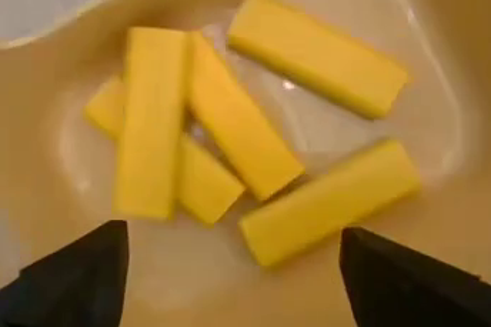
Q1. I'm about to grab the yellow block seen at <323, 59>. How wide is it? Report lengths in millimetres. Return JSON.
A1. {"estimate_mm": 26}

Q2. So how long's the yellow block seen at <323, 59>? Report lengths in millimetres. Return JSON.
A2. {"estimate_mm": 74}

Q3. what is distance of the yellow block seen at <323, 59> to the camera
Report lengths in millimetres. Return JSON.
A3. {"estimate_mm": 190}

